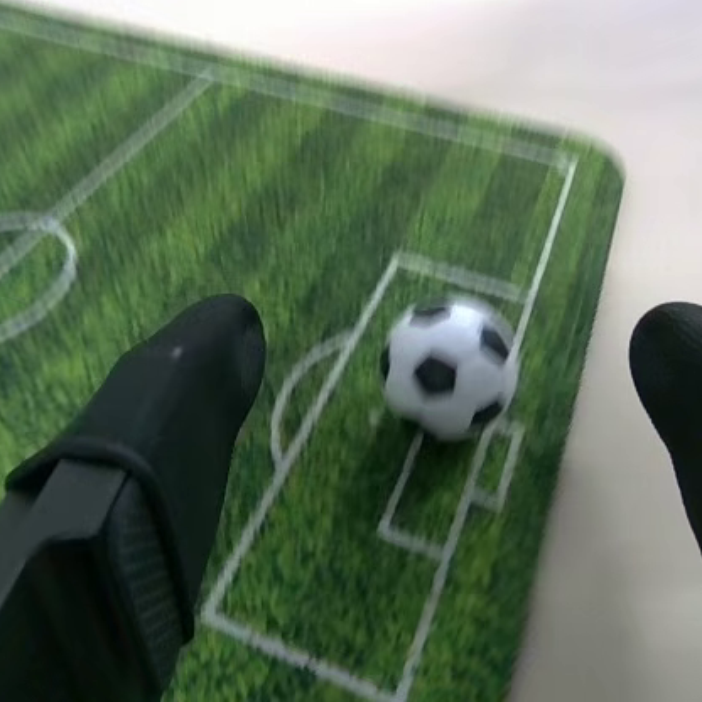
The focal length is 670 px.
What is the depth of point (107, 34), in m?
0.228
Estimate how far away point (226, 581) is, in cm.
10.6
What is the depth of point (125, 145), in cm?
18.6
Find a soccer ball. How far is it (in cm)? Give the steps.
Position in the image: (449, 372)
Edges: (439, 304), (460, 439)
Size in pixels = sqrt((460 - 439)^2 + (439 - 304)^2) = 137 px
Physical size ≈ 2.5 cm
Distance = focal length * physical size / size in pixels = 670 * 2.5 / 137 = 12.2 cm
